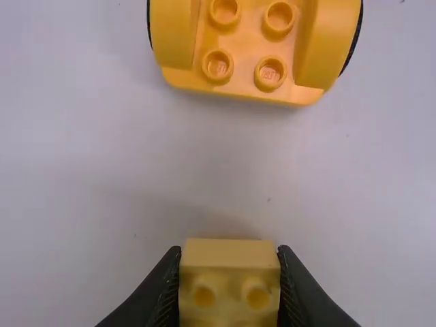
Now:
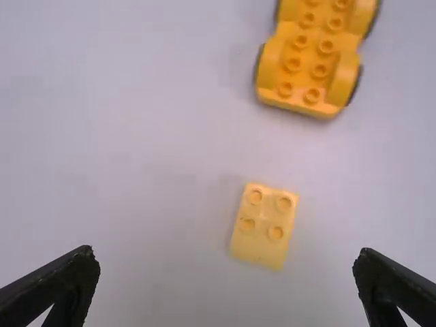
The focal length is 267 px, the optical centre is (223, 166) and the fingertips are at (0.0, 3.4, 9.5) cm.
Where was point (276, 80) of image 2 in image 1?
[194, 48]
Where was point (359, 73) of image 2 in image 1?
[357, 17]
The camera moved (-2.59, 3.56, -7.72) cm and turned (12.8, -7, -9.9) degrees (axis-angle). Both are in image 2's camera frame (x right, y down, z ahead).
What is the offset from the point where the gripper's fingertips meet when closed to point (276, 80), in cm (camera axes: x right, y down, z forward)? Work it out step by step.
Match in image 1: (194, 48)
Lens distortion: small
Corrected for the turn = (194, 48) rotated by (-12.8, 7, 9.9) degrees = (242, 114)
Shift in x = 242 − 276 = -34 px
Pixels from centre = 242 − 223 = 19 px
Depth = (focal length × move right − pixels from centre × move ahead) / shift = (267 × (-2.59) − 19 × (-7.72)) / (-34) = (-691.53 − (-146.68)) / (-34) = -544.85 / (-34) = 16.0 cm
Right of the camera = (x − centre x) × depth / focal length = (276 − 223) × 16.0 / 267 = 3.2 cm
Down from the camera = (y − centre y) × depth / focal length = (80 − 166) × 16.0 / 267 = -5.2 cm
From the fingertips = (right, down, depth) − fingertips = (3.2, -5.2, 16.0) − (0.0, 3.4, 9.5) = (3.2, -8.6, 6.5) cm
Between the fingers? no
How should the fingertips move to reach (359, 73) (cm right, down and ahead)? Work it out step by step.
Match in image 1: (357, 17)
Lens distortion: small
Corrected for the turn = (357, 17) rotated by (-12.8, 7, 9.9) degrees = (406, 106)
Shift in x = 406 − 359 = 47 px
Pixels from centre = 406 − 223 = 183 px
Depth = (focal length × move right − pixels from centre × move ahead) / shift = (267 × (-2.59) − 183 × (-7.72)) / 47 = (-691.53 − (-1412.76)) / 47 = 721.23 / 47 = 15.3 cm
Right of the camera = (x − centre x) × depth / focal length = (359 − 223) × 15.3 / 267 = 7.8 cm
Down from the camera = (y − centre y) × depth / focal length = (73 − 166) × 15.3 / 267 = -5.3 cm
From the fingertips = (right, down, depth) − fingertips = (7.8, -5.3, 15.3) − (0.0, 3.4, 9.5) = (7.8, -8.7, 5.8) cm
Between the fingers? no
